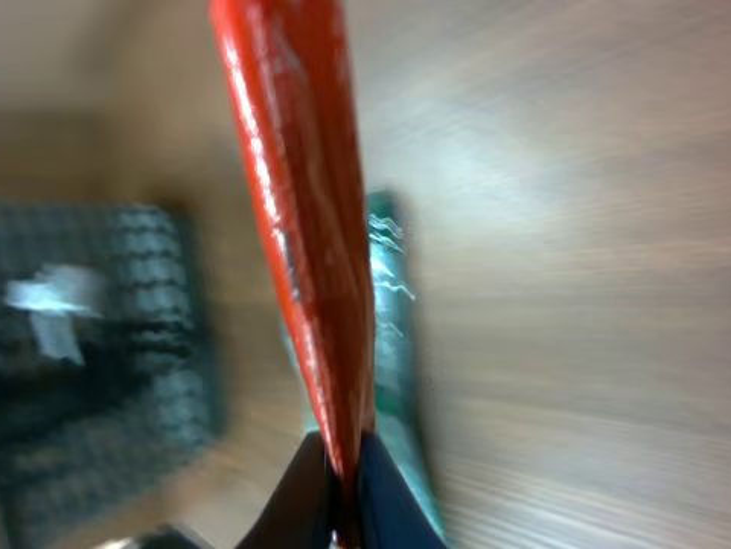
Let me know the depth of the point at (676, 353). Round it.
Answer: 0.25 m
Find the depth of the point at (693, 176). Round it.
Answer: 0.23 m
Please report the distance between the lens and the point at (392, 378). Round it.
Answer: 0.39 m
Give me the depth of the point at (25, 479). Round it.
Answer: 0.49 m
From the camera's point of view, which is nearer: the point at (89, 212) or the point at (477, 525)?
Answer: the point at (477, 525)
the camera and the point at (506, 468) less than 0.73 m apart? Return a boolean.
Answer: true
